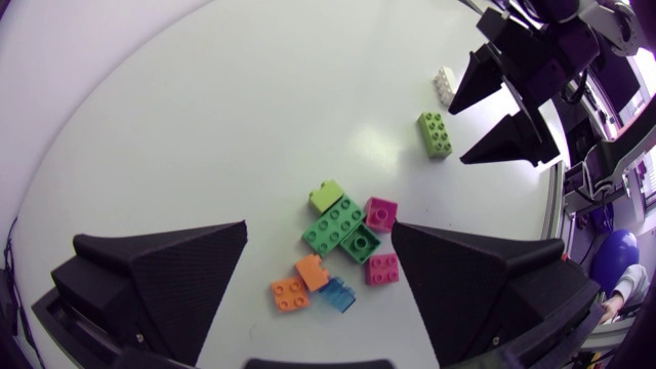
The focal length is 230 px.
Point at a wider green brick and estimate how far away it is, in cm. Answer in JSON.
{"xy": [340, 219], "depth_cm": 23.2}
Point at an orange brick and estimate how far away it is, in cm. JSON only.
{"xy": [290, 296], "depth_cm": 19.8}
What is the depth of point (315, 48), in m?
0.360
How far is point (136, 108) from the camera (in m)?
0.295
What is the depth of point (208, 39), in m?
0.364
